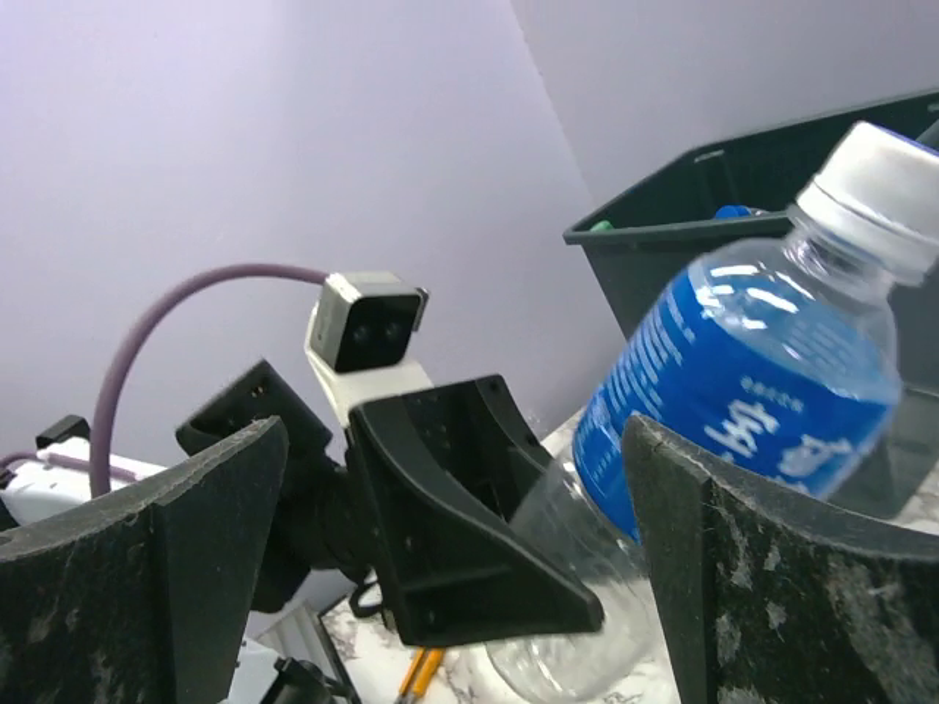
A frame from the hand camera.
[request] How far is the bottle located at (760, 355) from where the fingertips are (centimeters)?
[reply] About 7.5 centimetres.
